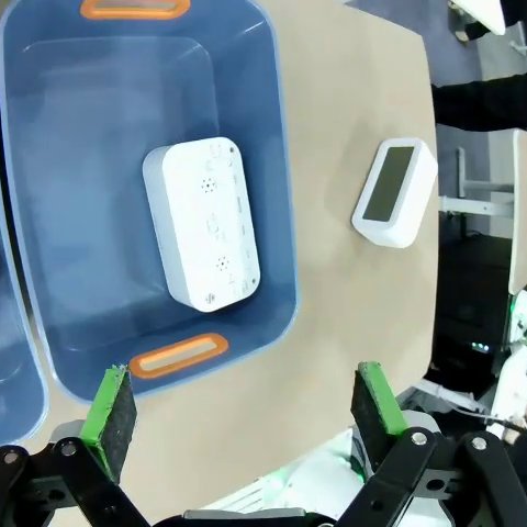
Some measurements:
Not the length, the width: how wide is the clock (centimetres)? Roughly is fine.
Roughly 8 cm.
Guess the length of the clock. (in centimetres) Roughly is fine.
Roughly 14 cm.
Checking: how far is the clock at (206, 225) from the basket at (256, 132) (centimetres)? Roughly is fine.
Roughly 9 cm.
